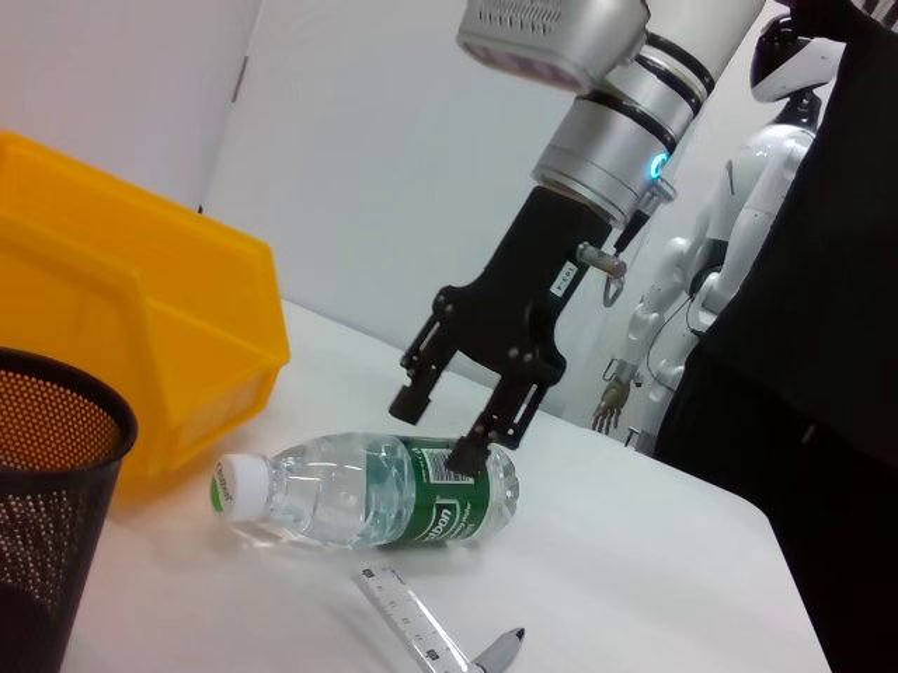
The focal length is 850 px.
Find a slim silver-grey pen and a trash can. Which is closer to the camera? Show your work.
Slim silver-grey pen: pixel (497, 652), depth ≈ 40.7 cm
Trash can: pixel (66, 428), depth ≈ 30.9 cm
Compare the depths: 30.9 < 40.7
Closer to the camera: trash can
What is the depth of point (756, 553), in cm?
66.9
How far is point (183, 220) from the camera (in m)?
0.51
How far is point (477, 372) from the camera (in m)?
0.82
